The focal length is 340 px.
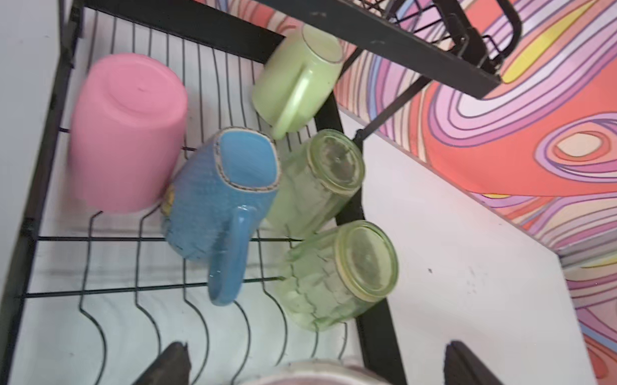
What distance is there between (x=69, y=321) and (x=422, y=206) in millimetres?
471

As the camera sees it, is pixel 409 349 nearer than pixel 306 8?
No

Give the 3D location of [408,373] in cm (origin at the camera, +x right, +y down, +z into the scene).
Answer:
(11.5, 19.2, 39.4)

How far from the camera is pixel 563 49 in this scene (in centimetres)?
45.6

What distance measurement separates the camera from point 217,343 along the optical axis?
0.284 meters

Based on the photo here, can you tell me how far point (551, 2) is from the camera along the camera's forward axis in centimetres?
41.7

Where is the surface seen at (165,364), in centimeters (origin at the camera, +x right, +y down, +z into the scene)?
(-3.5, 3.9, 8.5)

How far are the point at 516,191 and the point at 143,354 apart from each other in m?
0.679

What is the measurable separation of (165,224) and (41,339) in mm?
101

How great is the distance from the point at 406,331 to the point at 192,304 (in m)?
0.264

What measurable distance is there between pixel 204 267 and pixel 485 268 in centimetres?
47.1

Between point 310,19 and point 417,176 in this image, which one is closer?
point 310,19

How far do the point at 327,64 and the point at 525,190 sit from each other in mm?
521

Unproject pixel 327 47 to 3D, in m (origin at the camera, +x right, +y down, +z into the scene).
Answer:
(0.021, -0.147, 0.356)

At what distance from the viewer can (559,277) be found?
684 millimetres

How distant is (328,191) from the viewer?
0.300m

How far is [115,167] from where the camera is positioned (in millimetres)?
233

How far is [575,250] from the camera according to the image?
739 mm

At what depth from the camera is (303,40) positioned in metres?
0.343

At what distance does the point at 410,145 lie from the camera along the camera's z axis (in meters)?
0.622

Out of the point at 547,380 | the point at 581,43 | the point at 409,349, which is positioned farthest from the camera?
the point at 547,380

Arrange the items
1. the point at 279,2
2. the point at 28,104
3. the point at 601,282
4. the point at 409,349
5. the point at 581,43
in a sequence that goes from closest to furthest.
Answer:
1. the point at 279,2
2. the point at 28,104
3. the point at 409,349
4. the point at 581,43
5. the point at 601,282

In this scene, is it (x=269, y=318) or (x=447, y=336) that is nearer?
(x=269, y=318)
